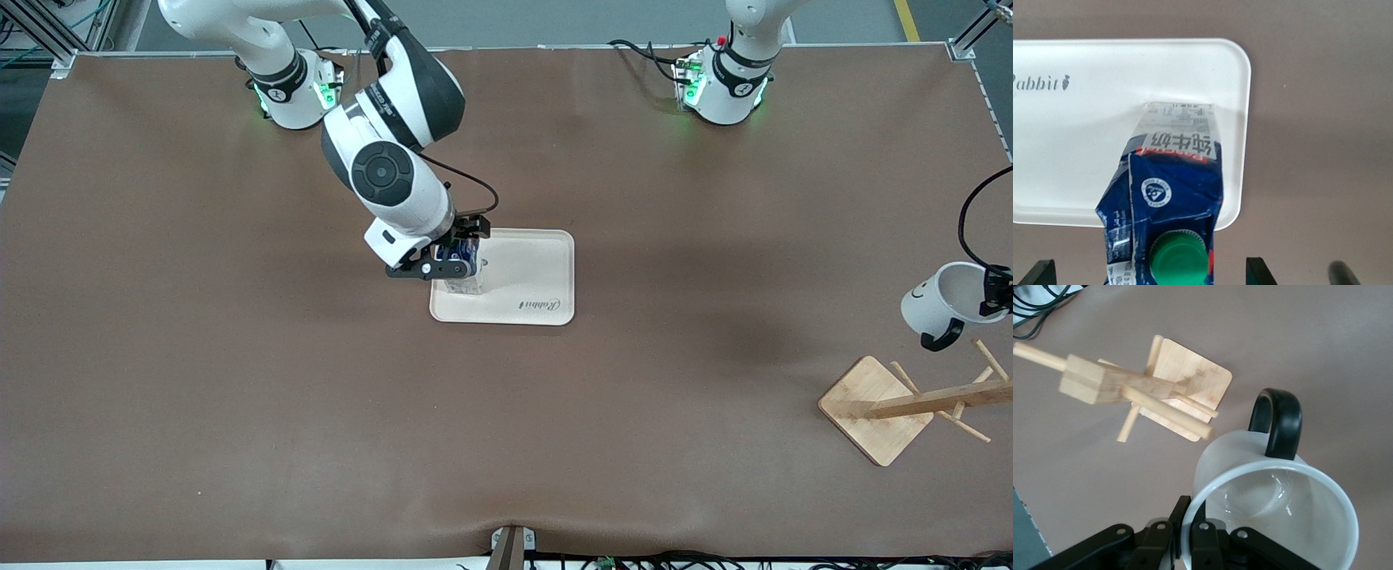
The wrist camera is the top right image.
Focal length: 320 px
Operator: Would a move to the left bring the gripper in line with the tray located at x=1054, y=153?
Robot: Yes
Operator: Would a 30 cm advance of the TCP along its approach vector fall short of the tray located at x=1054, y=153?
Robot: No
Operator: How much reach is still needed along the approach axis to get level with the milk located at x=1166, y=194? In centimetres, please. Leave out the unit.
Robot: 1.4
